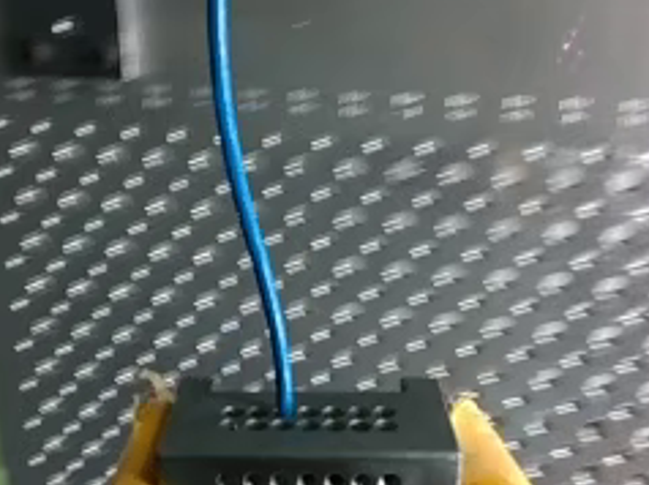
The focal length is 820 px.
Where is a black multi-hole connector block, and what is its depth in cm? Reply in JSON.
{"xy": [361, 456], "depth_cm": 10.9}
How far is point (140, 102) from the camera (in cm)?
32.9
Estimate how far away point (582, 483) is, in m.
0.339
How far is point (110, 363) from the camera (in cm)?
37.2
